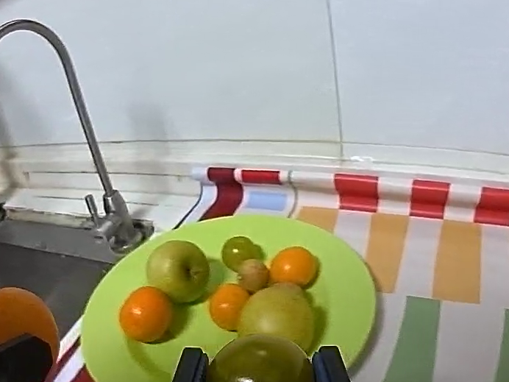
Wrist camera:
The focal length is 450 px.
Toward which side of the image, left or right, must the green plate located at (132, 371) move to be horizontally centred?
A) left
B) right
Answer:
B
Across the image, toward the large orange located at (144, 315), which way does the striped cloth located at (475, 361) need to go? Left or right?
A) right
B) left
Answer:
B
Which is it in the photo: is the large orange located at (144, 315) to the left or to the right of the green tomato located at (238, 248)?
A) right
B) left
Answer:
B
Which direction in the image, down or up, should the large orange located at (144, 315) be moved toward the green tomato located at (238, 248)?
A) down
B) up
Answer:
B
Does the large orange located at (144, 315) stay within the width that fits between gripper fingers opened to 0.024 metres?
A) Yes
B) No
Answer:
B
